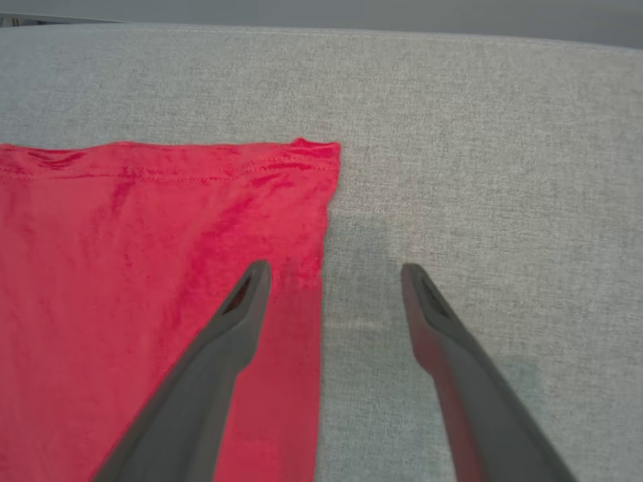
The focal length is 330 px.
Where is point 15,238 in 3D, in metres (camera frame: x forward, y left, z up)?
(0.176, 0.169, 0.001)

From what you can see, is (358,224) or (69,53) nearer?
(358,224)

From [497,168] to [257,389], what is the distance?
0.16 m

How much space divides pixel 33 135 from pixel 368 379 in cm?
23.2

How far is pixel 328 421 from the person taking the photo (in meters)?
0.16

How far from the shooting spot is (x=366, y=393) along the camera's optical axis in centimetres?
15.9

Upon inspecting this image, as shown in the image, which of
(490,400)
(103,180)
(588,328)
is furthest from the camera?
(103,180)

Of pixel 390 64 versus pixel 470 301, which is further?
pixel 390 64

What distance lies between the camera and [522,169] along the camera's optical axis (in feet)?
0.54

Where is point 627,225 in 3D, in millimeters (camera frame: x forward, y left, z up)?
(159, -153, 8)

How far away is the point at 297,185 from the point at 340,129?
3.8 cm

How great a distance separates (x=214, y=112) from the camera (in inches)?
7.16

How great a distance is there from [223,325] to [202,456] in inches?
1.09

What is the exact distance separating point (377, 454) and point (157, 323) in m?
0.13

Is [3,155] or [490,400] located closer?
[490,400]

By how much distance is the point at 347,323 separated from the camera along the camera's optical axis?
0.532 ft

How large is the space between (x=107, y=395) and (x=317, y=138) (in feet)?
0.56

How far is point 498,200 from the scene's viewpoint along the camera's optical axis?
6.47 inches

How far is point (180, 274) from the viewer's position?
170 millimetres

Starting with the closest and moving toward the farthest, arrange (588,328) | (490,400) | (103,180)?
(490,400) → (588,328) → (103,180)

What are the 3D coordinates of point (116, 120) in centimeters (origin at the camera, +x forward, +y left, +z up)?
(18.4, 11.7, 6.9)

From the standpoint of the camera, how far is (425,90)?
178 mm

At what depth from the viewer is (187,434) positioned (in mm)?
57
